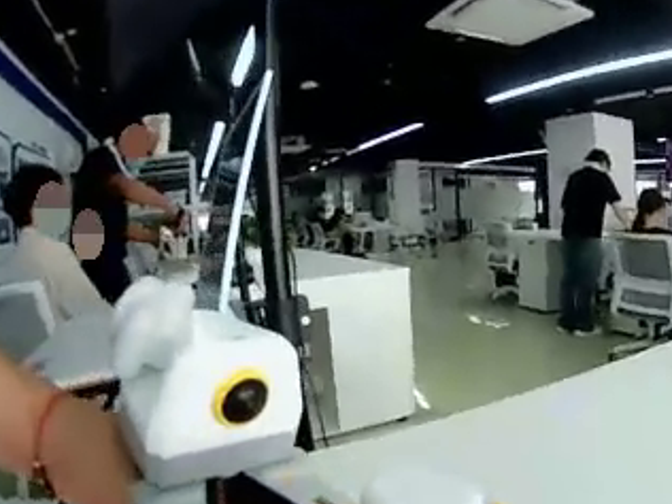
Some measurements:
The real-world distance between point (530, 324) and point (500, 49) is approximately 271 cm.
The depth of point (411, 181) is 531 cm.
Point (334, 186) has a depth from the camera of 540 cm.
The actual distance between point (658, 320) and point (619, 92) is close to 387 cm.
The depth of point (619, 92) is 455 cm.
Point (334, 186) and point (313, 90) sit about 122 cm from each other.
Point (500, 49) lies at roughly 393 cm from the camera.
